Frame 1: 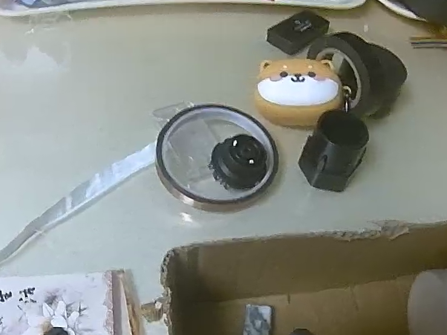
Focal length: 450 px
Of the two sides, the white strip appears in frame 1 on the left.
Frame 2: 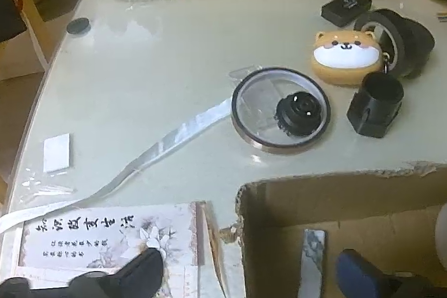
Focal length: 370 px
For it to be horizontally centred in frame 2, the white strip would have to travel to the right.
